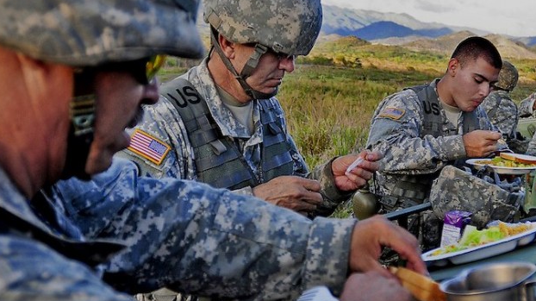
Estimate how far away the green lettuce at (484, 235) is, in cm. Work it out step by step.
Endpoints: (461, 237), (505, 235)
Actual size ≈ 17.0 cm
Size in pixels = √((505 − 461)² + (237 − 235)²) = 44 px
Focal length ≈ 660 px
Depth = focal length × actual size ÷ size in pixels = 660 × 17.0 ÷ 44 = 255.0 cm
